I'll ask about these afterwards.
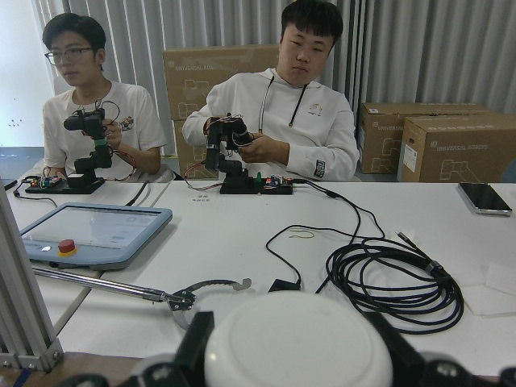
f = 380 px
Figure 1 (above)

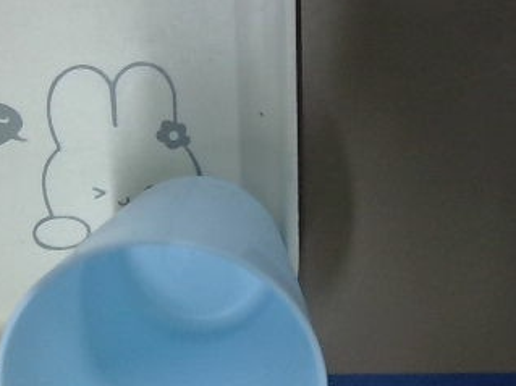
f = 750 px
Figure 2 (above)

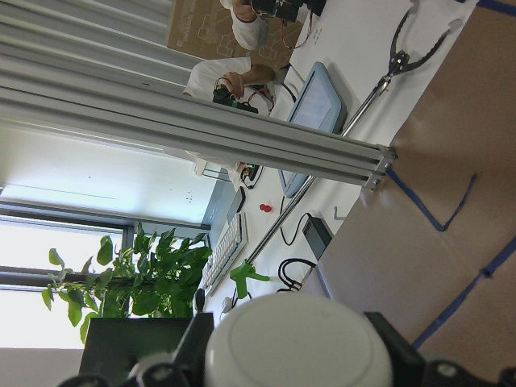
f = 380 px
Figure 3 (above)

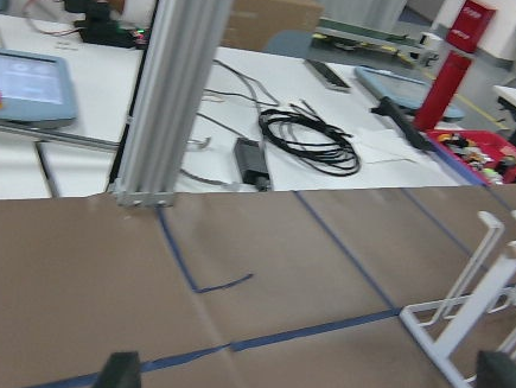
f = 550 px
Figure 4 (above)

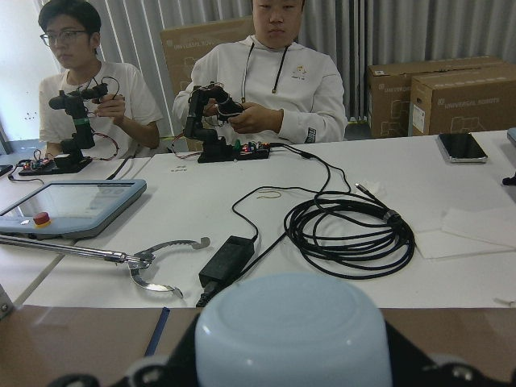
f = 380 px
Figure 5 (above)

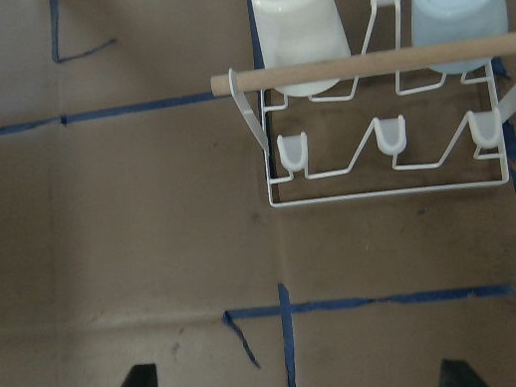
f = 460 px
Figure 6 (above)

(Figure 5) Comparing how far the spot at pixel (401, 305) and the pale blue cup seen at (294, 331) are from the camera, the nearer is the pale blue cup seen at (294, 331).
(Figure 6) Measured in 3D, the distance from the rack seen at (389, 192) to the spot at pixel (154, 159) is 252 millimetres.
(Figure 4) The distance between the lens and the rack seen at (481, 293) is 578 millimetres.
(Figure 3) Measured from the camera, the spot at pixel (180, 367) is 112 millimetres away.
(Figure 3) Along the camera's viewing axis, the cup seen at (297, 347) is 115 millimetres out.
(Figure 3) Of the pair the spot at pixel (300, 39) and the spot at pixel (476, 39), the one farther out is the spot at pixel (300, 39).
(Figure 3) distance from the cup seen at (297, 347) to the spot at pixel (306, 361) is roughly 6 millimetres
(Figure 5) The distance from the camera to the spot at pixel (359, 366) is 105 millimetres.
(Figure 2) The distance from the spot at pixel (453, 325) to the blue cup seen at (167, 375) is 100 millimetres.
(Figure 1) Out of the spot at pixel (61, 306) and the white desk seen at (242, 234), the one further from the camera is the white desk seen at (242, 234).
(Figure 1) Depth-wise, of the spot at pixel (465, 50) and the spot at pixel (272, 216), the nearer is the spot at pixel (272, 216).
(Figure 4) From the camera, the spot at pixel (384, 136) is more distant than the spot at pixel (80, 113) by 384 millimetres.
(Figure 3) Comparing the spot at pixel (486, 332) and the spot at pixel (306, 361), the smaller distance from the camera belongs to the spot at pixel (306, 361).
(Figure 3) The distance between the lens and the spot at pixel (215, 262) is 1491 millimetres.
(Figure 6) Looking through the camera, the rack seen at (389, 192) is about 459 millimetres away.
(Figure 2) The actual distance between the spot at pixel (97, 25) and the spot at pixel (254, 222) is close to 80 millimetres.
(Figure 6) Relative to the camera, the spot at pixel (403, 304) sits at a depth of 444 millimetres.
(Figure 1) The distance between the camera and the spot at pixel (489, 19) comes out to 2801 millimetres.
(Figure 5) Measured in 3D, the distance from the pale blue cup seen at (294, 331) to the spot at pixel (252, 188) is 762 millimetres.
